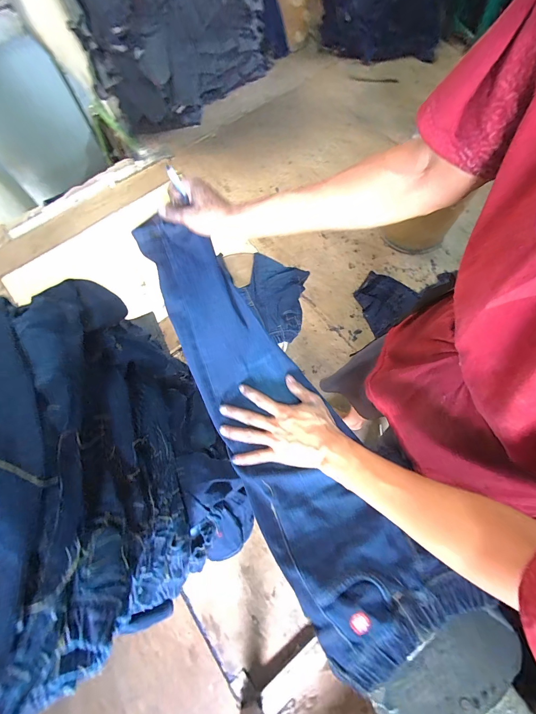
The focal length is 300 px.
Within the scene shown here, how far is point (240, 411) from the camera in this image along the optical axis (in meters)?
0.494

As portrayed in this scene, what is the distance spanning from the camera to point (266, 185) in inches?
81.54

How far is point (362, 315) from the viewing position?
1.593 m

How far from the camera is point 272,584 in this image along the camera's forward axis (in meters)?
1.145

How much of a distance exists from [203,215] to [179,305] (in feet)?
0.479

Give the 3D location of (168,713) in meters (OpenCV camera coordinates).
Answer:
(-0.329, 1.184, 1.022)

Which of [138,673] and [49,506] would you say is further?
[138,673]

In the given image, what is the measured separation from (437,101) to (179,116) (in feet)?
8.670

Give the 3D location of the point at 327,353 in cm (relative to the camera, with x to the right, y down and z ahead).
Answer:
(29.9, -2.0, 152.8)

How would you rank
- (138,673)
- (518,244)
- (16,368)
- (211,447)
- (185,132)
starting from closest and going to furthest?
(518,244), (16,368), (211,447), (138,673), (185,132)

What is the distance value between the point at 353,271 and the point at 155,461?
148.1 cm

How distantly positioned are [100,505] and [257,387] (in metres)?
0.275

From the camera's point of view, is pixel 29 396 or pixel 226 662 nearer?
pixel 29 396

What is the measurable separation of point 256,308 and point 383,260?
3.513 feet

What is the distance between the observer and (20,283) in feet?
5.620

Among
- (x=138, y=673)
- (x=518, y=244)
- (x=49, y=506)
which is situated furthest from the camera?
(x=138, y=673)

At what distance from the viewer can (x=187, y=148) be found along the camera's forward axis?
220.5 cm

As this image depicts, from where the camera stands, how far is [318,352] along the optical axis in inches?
60.42

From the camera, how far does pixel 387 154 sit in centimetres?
36.7

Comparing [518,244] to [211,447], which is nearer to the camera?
[518,244]

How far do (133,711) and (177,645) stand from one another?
205 mm

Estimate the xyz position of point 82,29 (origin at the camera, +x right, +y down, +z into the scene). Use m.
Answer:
(-0.960, -1.700, 1.564)

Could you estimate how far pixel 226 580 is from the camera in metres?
1.201
